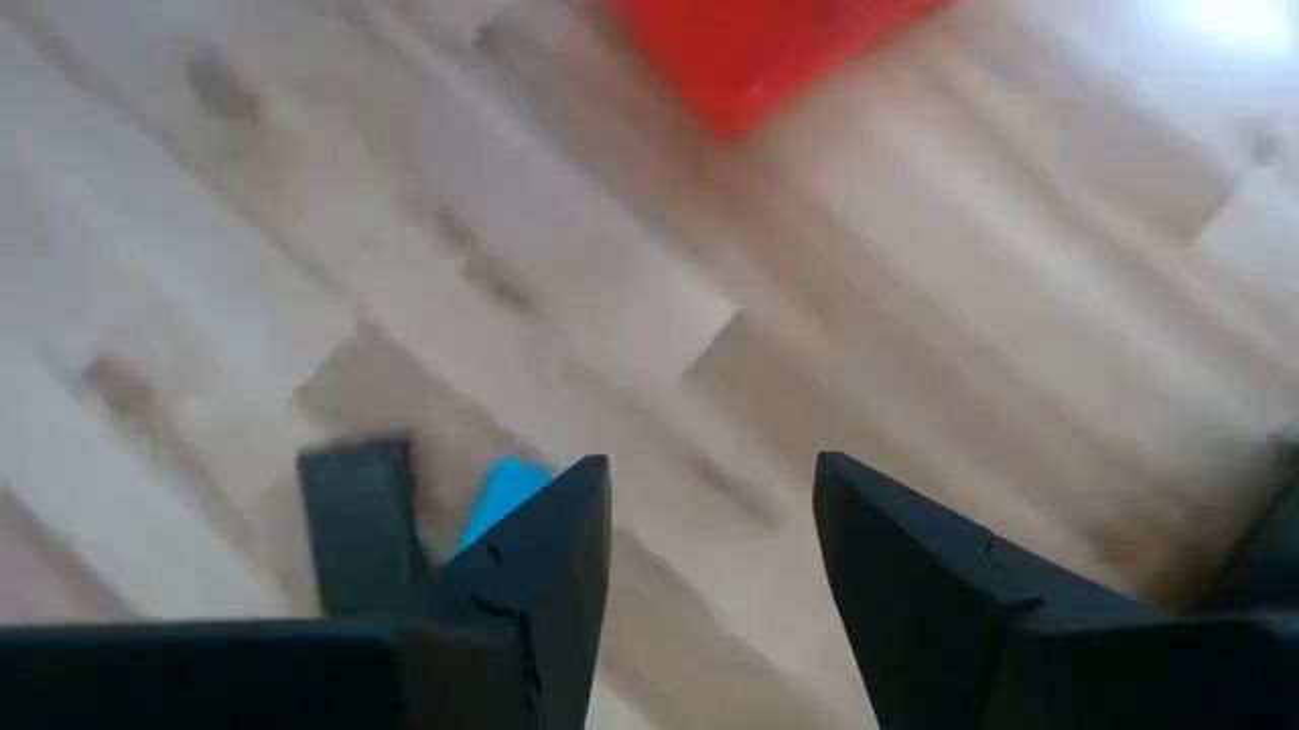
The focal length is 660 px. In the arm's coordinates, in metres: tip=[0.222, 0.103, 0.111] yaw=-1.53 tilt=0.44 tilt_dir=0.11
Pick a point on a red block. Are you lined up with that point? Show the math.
Red block: pixel (737, 51)
Spot straight below the gripper: (705, 443)
Error right in the image ≈ 0.013 m
Error up in the image ≈ 0.149 m
Image right, in the arm's axes = (cos(yaw), sin(yaw)) = (cos(-1.53), sin(-1.53)) = (0.041, -0.999)
Image up, in the arm's axes = (-sin(yaw), cos(yaw)) = (0.999, 0.041)
Move = error right × image right + error up × image up = 0.013 × (0.041, -0.999) + 0.149 × (0.999, 0.041) = (0.149, -0.007) m
New position = tip + move = (0.222, 0.103) + (0.149, -0.007) = (0.371, 0.096) m
Distance to move = √(0.149² + (-0.007)²) = 0.149 m
Lined up (within 0.02 m)? 0.149 ≥ 0.02, so no
